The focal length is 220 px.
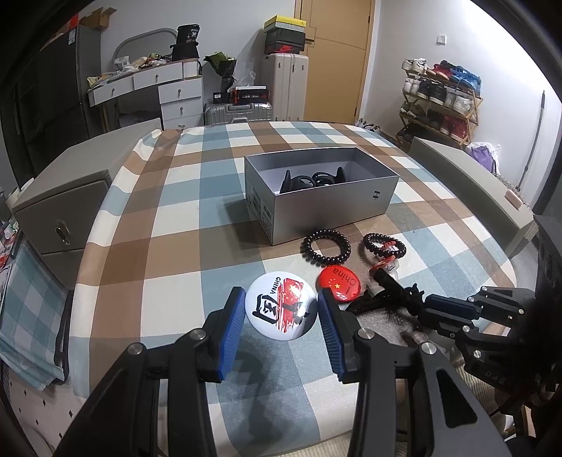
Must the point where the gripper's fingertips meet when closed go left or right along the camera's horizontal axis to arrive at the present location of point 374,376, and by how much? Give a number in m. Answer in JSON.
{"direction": "right", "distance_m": 0.030}

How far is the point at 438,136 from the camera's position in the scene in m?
1.201

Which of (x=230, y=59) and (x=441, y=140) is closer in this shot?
(x=441, y=140)

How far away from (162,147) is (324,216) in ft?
1.413

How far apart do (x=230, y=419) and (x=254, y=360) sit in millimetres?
52

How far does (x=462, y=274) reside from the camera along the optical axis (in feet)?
0.715

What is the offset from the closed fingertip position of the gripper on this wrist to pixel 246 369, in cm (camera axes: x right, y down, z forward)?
(-2.7, 6.3, 1.2)

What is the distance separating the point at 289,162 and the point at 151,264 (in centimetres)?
21.5

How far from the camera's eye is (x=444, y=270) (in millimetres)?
221

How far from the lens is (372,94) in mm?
1941

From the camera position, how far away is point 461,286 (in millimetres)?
203

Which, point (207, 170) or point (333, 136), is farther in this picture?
point (333, 136)

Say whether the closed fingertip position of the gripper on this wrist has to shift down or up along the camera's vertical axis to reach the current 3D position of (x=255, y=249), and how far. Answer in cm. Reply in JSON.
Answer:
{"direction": "up", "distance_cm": 2.5}

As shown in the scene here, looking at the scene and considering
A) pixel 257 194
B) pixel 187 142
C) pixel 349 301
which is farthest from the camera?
pixel 187 142

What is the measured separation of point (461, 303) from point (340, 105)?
257.7 cm

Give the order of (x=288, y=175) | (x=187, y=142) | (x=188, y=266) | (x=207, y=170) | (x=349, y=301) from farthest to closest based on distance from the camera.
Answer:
(x=187, y=142), (x=207, y=170), (x=288, y=175), (x=188, y=266), (x=349, y=301)

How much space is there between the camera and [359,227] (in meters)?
0.266

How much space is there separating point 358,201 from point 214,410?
255mm

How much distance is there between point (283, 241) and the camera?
23.7 cm

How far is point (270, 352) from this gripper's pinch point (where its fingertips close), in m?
0.059

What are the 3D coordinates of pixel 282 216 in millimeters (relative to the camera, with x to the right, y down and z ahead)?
(1, -23, 209)

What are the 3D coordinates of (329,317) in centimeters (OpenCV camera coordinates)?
(2.2, 3.5, 9.2)

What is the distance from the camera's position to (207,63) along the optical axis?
135.3cm

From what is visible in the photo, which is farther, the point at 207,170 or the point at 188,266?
the point at 207,170

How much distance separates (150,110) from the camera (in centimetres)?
143.1

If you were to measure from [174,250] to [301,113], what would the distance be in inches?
69.71

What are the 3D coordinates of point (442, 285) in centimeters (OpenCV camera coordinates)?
(19.3, 5.5, 20.4)
